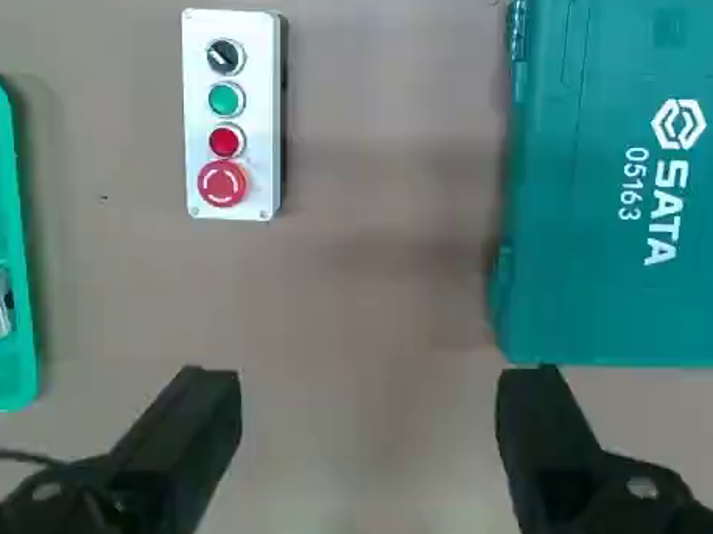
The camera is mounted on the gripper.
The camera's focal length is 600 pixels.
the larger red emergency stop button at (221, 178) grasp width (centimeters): 3.8
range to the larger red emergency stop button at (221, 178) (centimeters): 48.1
